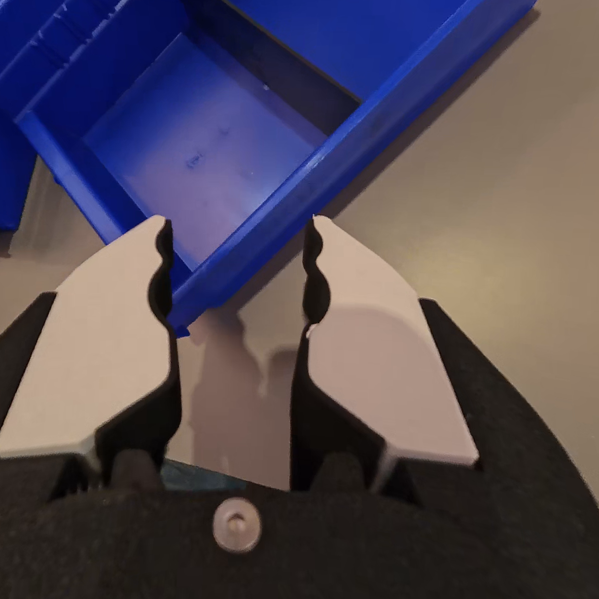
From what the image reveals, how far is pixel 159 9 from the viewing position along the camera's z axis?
0.247 m

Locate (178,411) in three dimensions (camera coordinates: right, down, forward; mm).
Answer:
(-25, 22, 79)

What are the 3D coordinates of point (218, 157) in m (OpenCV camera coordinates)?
(-0.059, -0.101, 0.264)

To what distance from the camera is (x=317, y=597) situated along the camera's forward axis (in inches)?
1.92

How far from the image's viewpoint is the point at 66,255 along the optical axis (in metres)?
0.284

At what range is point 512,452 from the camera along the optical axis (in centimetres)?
7.1

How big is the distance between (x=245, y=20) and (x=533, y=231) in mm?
192

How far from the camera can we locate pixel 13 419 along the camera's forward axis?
6.1cm

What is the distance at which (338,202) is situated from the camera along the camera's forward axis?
252 mm

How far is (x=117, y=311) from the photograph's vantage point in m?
0.082

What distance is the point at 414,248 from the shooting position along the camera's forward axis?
0.244m

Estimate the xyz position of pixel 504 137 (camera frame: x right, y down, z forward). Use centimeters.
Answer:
(11.5, -9.5, 23.9)

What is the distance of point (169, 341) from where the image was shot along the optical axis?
78mm
